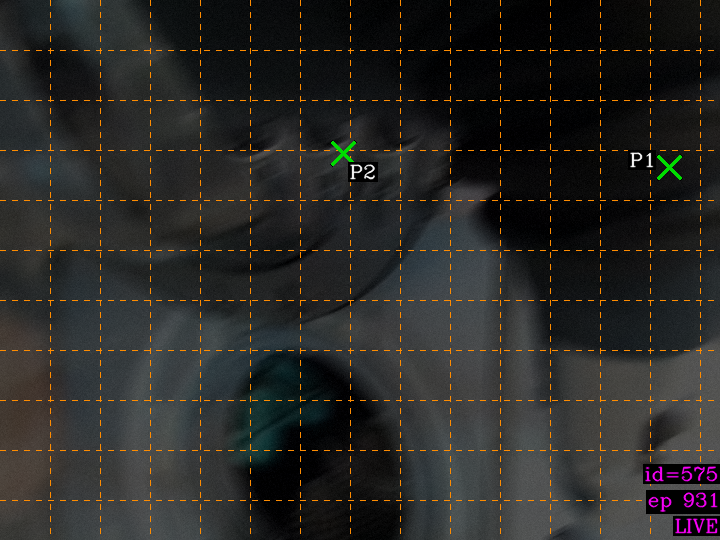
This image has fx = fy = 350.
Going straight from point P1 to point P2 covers 10.5 cm.
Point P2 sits 13.3 cm from the camera.
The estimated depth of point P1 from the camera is 4.8 cm.
